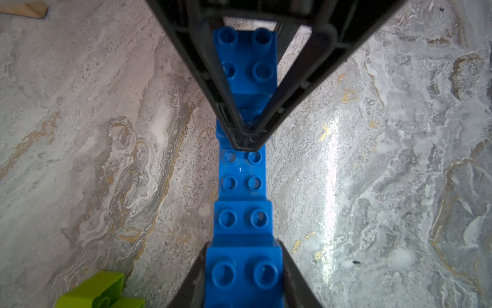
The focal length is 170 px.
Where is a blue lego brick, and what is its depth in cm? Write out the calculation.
Position in the image: (243, 266)
Edges: (205, 271), (282, 271)
Size in the image = 282 - 205 = 77 px
Actual size ≈ 3.1 cm
Distance = focal length * actual size / size in the image = 170 * 3.1 / 77 = 6.8 cm
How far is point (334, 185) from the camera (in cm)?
15.4
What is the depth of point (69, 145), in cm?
15.1
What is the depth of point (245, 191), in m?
0.11
